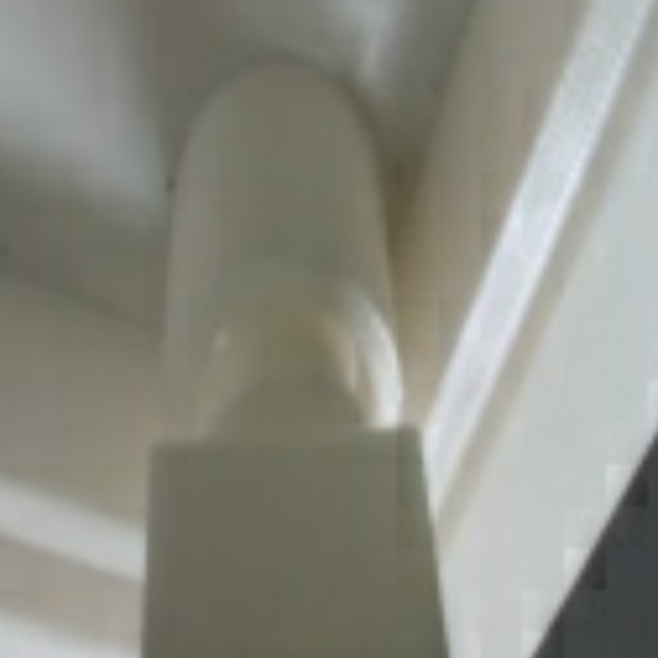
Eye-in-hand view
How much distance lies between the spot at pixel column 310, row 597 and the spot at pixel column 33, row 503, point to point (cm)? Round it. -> 6 centimetres.
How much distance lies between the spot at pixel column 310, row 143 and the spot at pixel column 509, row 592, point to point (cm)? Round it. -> 5 centimetres.
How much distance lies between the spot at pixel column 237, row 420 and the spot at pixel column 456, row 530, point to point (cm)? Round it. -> 5 centimetres.
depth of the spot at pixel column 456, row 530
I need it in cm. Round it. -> 13 centimetres.
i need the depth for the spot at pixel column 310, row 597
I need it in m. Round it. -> 0.08 metres.
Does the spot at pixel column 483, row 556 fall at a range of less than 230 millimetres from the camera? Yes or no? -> Yes.
